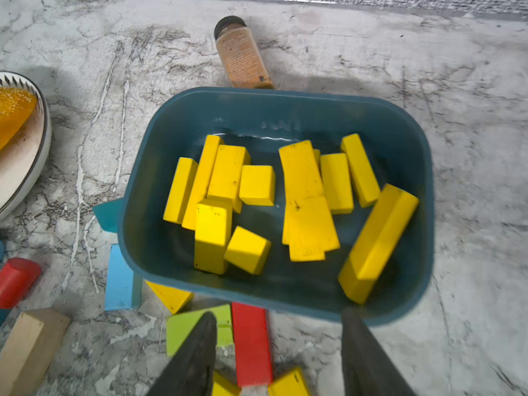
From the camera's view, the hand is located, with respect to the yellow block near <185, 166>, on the right.
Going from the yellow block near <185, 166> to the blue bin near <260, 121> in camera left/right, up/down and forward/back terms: 75 mm right, 44 mm up and 9 mm forward.
